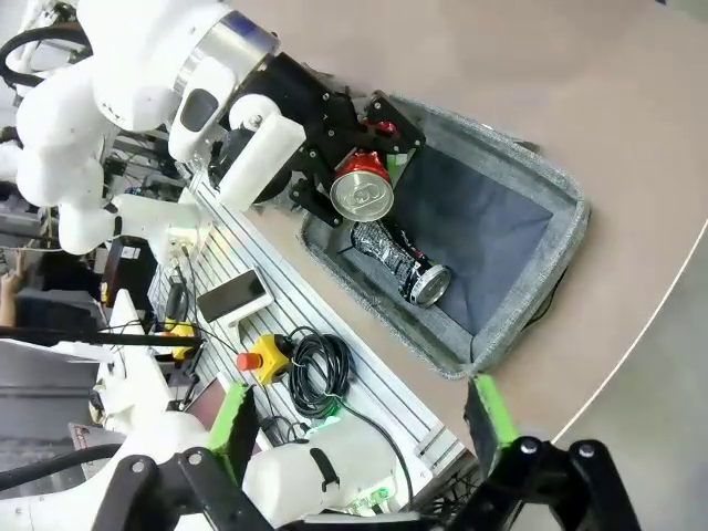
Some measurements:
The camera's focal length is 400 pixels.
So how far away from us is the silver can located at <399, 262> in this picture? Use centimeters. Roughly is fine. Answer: Depth: 45 cm.
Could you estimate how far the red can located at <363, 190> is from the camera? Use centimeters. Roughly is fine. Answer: It's 33 cm away.
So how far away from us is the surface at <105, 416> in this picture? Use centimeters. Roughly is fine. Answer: That's 110 cm.
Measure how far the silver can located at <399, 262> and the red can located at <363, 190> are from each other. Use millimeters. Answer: Approximately 143 mm.
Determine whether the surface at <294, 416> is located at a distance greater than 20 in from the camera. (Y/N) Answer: Y
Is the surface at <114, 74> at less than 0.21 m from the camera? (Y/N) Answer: N
